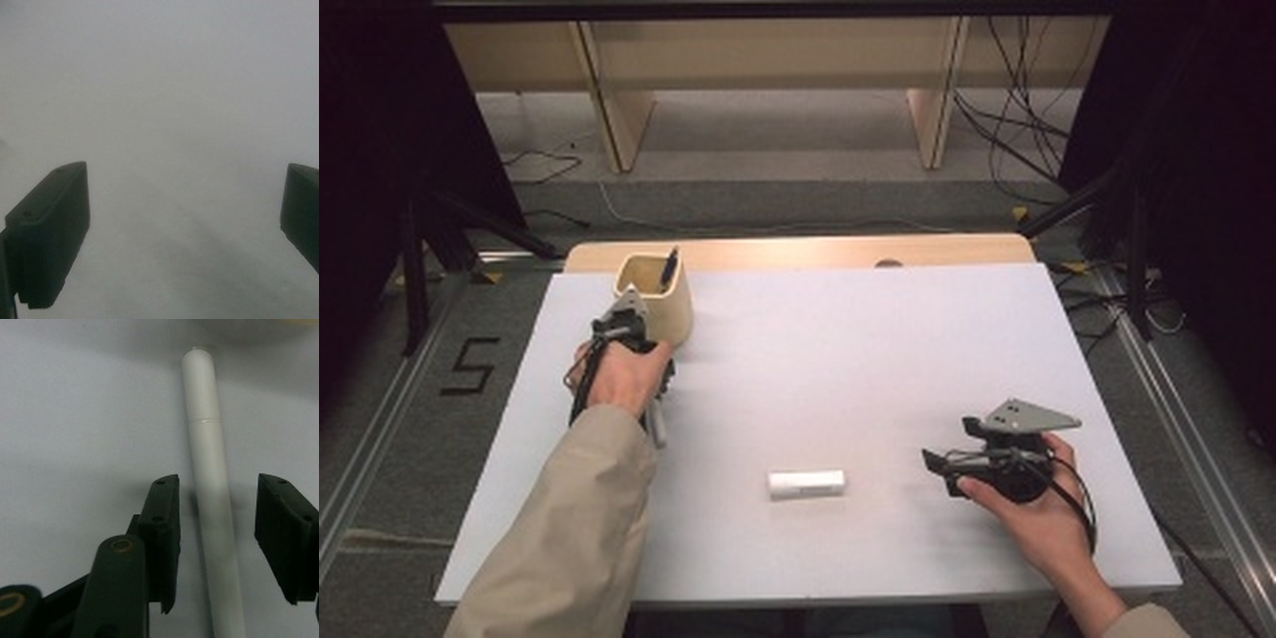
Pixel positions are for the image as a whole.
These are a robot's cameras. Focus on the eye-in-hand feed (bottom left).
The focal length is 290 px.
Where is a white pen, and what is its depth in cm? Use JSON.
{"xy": [212, 492], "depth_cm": 11.2}
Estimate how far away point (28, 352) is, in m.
0.117
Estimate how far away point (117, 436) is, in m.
0.119
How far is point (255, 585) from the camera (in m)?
0.122
